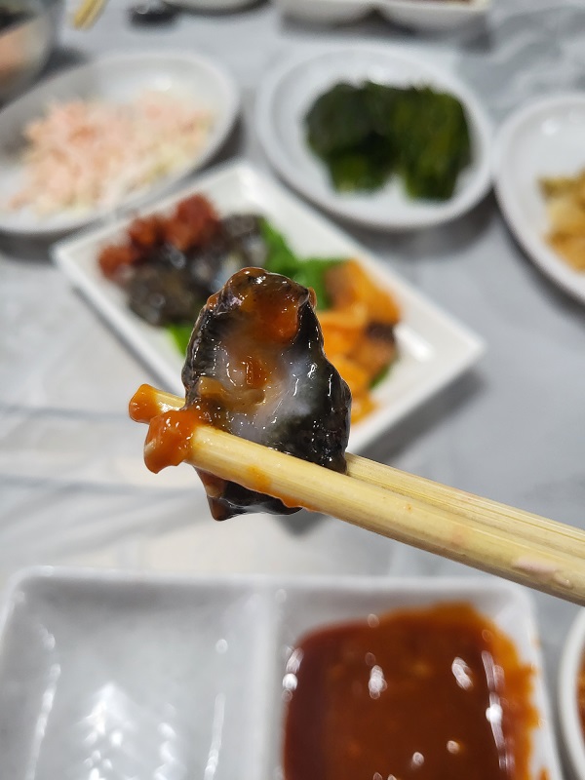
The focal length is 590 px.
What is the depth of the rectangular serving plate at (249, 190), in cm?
25.0
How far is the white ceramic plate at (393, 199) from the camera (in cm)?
32.3
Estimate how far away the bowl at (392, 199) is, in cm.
32.3
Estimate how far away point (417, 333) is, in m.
0.239
